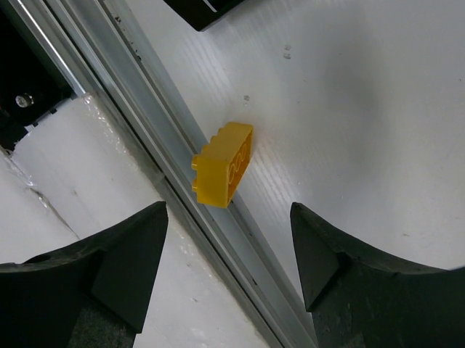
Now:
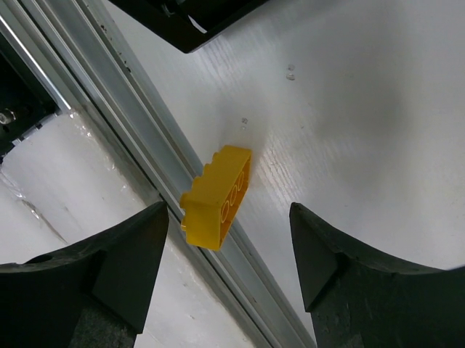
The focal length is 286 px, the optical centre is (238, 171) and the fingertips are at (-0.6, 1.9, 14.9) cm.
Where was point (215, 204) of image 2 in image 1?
[224, 161]
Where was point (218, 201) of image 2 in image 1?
[226, 159]
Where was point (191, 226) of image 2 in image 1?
[201, 186]
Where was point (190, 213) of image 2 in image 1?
[199, 172]
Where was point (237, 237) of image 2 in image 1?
[238, 216]
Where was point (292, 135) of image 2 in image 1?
[289, 111]
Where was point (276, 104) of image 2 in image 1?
[275, 81]
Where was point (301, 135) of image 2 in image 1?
[297, 111]
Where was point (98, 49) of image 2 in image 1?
[112, 39]
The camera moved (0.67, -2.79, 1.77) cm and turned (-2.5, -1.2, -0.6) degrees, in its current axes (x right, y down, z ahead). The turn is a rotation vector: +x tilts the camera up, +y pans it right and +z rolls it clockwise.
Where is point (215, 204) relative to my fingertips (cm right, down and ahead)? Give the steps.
In image 1: (224, 161)
Lens distortion: small
Without the rotation = (224, 161) rotated by (2.5, 1.2, 0.6) degrees = (230, 148)
Disparity in y = 148 − 204 = -56 px
Pixels from centre = 148 − 171 = -23 px
Depth = (focal length × move down − pixels from centre × move ahead) ÷ disparity = (286 × (-2.79) − (-23) × 1.77) ÷ (-56) = (-797.94 − (-40.71)) ÷ (-56) = -757.23 ÷ (-56) = 13.5 cm
Right of the camera = (x − centre x) × depth ÷ focal length = (215 − 238) × 13.5 ÷ 286 = -1.1 cm
Down from the camera = (y − centre y) × depth ÷ focal length = (204 − 171) × 13.5 ÷ 286 = 1.6 cm
From the fingertips = (right, down, depth) − fingertips = (-1.1, 1.6, 13.5) − (-0.6, 1.9, 14.9) = (-0.5, -0.3, -1.4) cm
Is that point where the fingertips would close? maybe
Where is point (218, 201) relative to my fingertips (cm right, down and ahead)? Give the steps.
In image 1: (226, 159)
Lens distortion: small
Without the rotation = (226, 159) rotated by (2.5, 1.2, 0.6) degrees = (232, 146)
Disparity in y = 146 − 201 = -55 px
Pixels from centre = 146 − 171 = -25 px
Depth = (focal length × move down − pixels from centre × move ahead) ÷ disparity = (286 × (-2.79) − (-25) × 1.77) ÷ (-55) = (-797.94 − (-44.25)) ÷ (-55) = -753.69 ÷ (-55) = 13.7 cm
Right of the camera = (x − centre x) × depth ÷ focal length = (218 − 238) × 13.7 ÷ 286 = -1.0 cm
Down from the camera = (y − centre y) × depth ÷ focal length = (201 − 171) × 13.7 ÷ 286 = 1.4 cm
From the fingertips = (right, down, depth) − fingertips = (-1.0, 1.4, 13.7) − (-0.6, 1.9, 14.9) = (-0.4, -0.5, -1.2) cm
Is that point where the fingertips would close? maybe
